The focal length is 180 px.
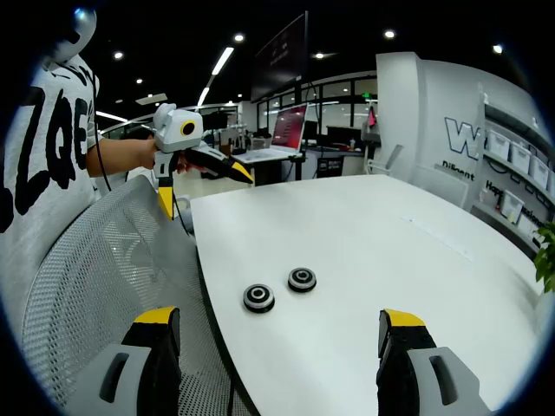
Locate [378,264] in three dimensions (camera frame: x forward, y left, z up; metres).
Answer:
(0.311, -0.192, -0.087)

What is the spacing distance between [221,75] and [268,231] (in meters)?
4.23

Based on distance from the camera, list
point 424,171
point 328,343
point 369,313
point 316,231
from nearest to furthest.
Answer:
point 328,343, point 369,313, point 316,231, point 424,171

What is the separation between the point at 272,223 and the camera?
1.488ft

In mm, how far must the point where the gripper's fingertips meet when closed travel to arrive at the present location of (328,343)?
122

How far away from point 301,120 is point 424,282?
0.74 meters

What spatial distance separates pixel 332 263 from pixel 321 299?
87mm

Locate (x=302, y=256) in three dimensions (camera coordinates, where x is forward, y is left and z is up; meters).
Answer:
(0.339, -0.043, -0.068)

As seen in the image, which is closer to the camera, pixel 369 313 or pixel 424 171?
pixel 369 313

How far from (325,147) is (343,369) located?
2.53 meters

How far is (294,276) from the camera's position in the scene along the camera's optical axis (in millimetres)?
272

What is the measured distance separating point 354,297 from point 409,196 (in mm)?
718

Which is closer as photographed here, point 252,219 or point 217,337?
point 217,337

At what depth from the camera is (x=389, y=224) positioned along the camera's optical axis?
0.46 m

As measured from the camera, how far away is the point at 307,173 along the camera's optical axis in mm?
2153

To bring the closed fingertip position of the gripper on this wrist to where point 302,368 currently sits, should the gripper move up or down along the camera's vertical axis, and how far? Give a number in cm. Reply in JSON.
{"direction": "down", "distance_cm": 10.5}

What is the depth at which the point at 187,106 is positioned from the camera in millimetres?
3950

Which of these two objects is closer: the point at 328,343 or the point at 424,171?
the point at 328,343

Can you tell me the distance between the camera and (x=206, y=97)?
384.7 centimetres

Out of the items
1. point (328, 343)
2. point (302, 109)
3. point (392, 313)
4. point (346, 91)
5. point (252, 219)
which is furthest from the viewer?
point (346, 91)

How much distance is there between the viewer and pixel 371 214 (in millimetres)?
509

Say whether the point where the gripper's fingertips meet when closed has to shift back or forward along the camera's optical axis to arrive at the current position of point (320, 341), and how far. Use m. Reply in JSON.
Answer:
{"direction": "forward", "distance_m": 0.061}

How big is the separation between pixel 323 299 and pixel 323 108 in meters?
4.43

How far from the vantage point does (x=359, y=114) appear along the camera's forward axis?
2.84m

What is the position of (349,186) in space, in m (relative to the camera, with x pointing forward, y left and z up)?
(0.758, -0.307, 0.148)

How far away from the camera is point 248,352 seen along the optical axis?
0.569 feet

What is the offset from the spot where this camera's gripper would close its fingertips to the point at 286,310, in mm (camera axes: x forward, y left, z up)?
(106, -6, -64)
